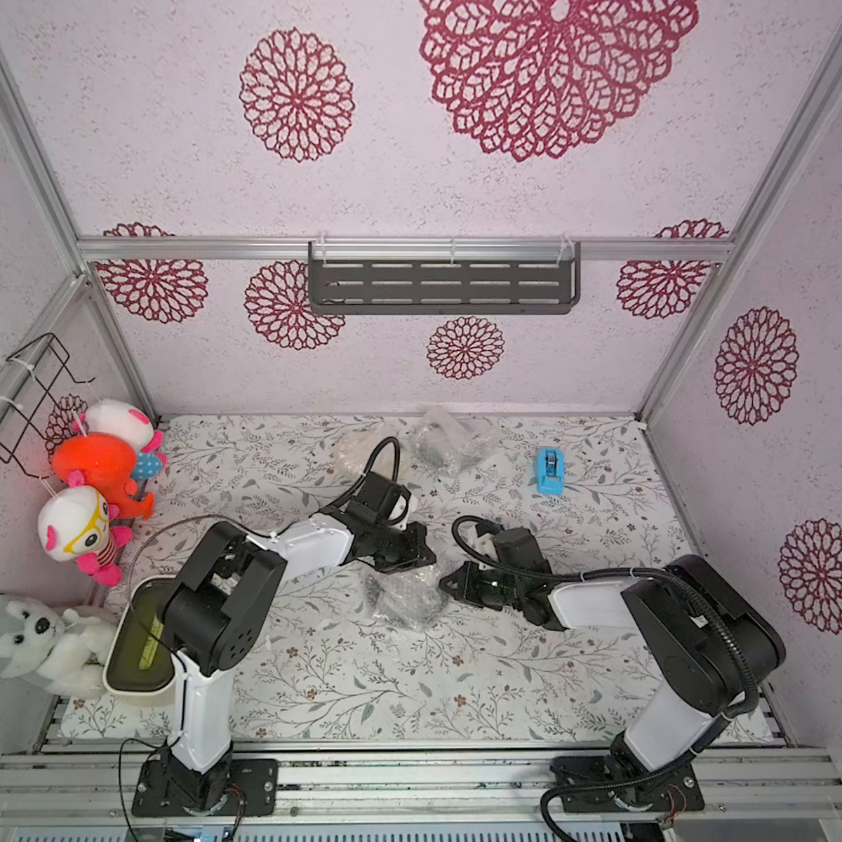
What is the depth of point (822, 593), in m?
0.802
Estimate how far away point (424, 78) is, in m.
0.770
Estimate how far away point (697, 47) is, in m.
0.743
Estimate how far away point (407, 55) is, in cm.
74.4
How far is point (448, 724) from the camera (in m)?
0.815
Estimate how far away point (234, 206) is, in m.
0.901
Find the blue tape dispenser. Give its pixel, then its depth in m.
(551, 464), 1.098 m
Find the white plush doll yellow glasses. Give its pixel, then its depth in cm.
(74, 524), 81.6 cm
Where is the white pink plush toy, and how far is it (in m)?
(124, 420), 0.963 m
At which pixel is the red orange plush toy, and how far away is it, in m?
(101, 462), 0.904 m
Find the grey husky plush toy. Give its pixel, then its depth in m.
(67, 653), 0.779 m
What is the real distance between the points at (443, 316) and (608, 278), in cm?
32.7
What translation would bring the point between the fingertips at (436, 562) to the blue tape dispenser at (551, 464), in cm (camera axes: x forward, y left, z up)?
16.5, -26.1, 17.6
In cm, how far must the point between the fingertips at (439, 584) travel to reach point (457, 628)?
8.2
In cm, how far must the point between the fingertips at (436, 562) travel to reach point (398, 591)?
8.8
